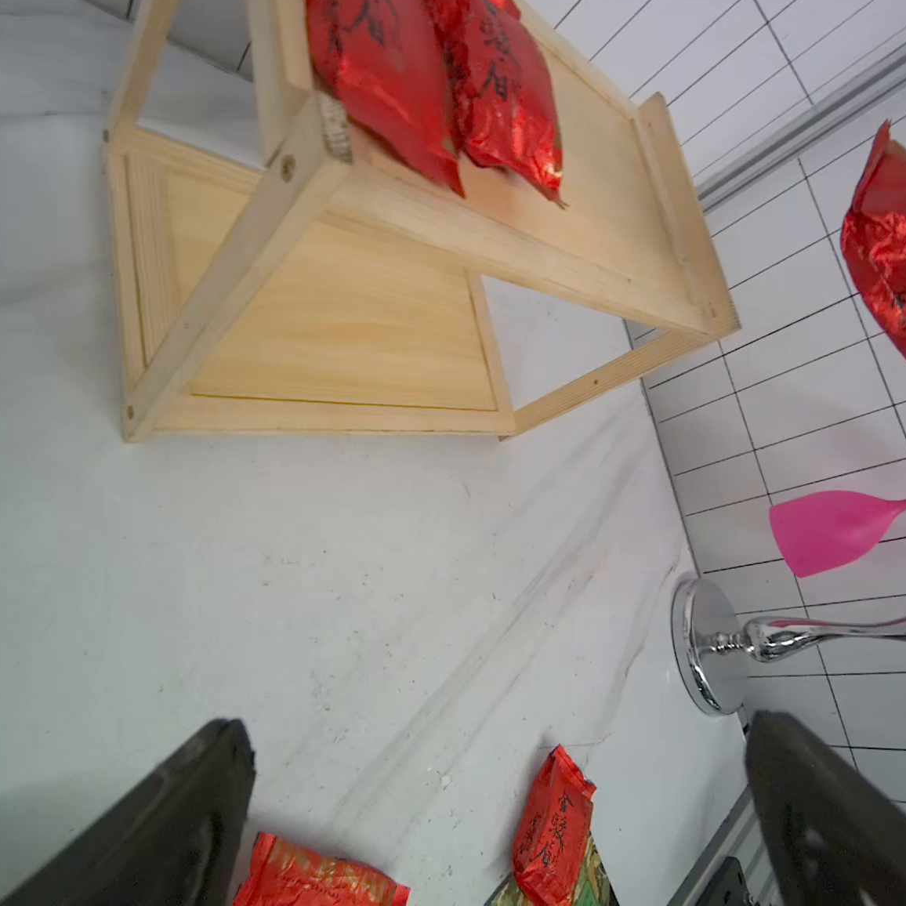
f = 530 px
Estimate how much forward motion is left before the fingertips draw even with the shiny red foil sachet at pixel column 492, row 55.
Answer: 17.1 cm
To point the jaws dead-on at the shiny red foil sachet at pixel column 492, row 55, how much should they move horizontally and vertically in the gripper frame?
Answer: right: 0.3 cm, up: 11.8 cm
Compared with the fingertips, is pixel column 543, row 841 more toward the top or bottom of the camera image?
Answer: bottom
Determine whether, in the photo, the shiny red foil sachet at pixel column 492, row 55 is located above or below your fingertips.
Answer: above
